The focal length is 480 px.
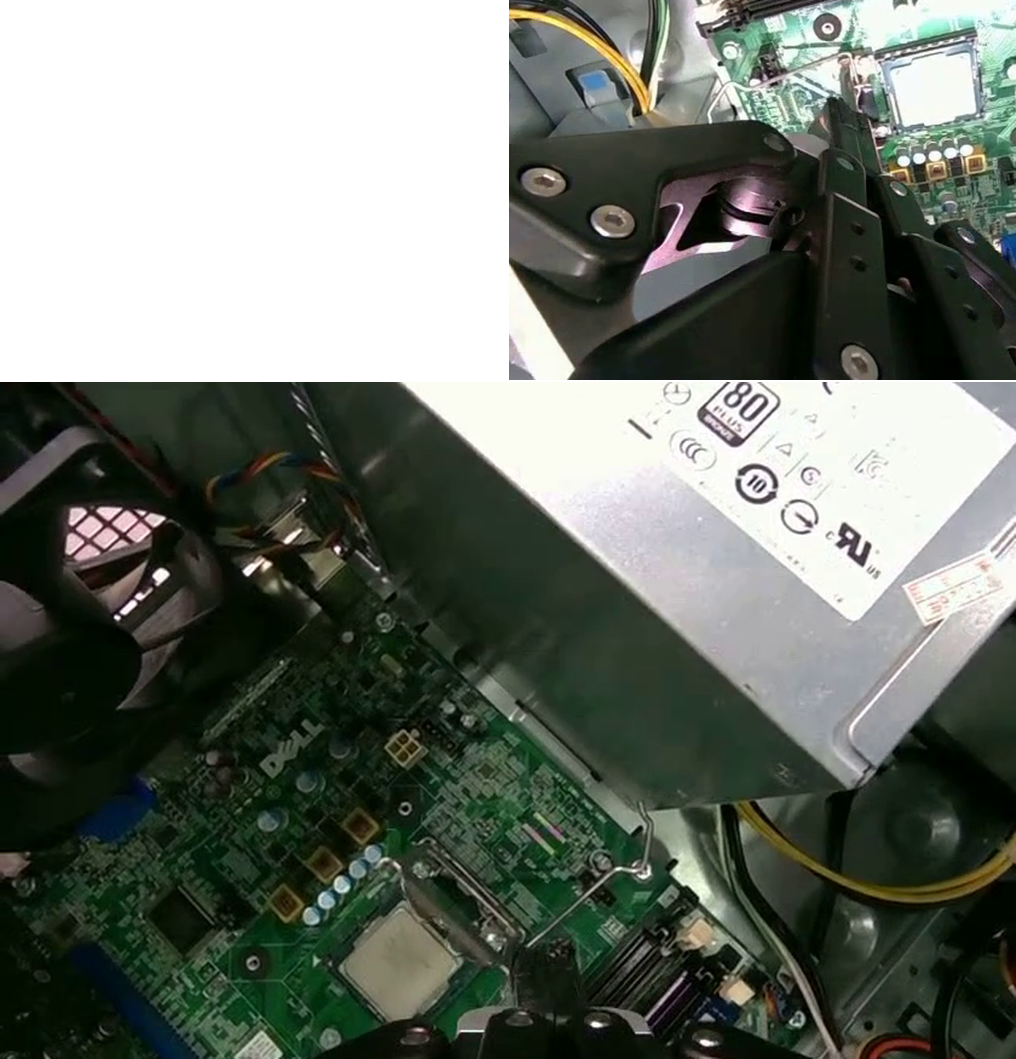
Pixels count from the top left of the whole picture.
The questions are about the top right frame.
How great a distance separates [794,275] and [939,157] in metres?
0.160

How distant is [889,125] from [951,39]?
0.049 meters

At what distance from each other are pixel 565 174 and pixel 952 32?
166 mm

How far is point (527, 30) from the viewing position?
23.0 cm

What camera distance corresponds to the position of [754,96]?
22.4cm

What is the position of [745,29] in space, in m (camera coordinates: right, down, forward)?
(-0.007, -0.068, 0.201)

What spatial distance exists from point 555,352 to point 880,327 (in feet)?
0.150

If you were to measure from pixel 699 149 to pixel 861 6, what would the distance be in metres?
0.121

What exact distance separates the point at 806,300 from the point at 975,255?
2.11 inches

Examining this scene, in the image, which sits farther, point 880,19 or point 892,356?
point 880,19

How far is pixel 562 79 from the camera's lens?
0.807ft

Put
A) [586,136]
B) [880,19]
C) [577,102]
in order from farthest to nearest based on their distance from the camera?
[577,102] → [880,19] → [586,136]

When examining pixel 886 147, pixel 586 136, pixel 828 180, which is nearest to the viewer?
pixel 586 136

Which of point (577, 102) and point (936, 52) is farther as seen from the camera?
point (577, 102)

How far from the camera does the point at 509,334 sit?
8.4cm

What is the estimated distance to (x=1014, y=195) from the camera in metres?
0.238

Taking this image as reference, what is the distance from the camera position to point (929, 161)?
22.6cm

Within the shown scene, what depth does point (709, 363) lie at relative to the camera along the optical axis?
0.064m

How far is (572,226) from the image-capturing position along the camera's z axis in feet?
0.232

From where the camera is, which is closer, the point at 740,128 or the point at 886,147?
the point at 740,128

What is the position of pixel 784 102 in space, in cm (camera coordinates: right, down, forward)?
(1.0, -4.1, 22.4)

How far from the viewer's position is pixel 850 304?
7.4 centimetres

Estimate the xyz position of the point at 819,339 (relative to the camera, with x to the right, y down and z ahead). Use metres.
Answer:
(0.008, 0.020, 0.065)
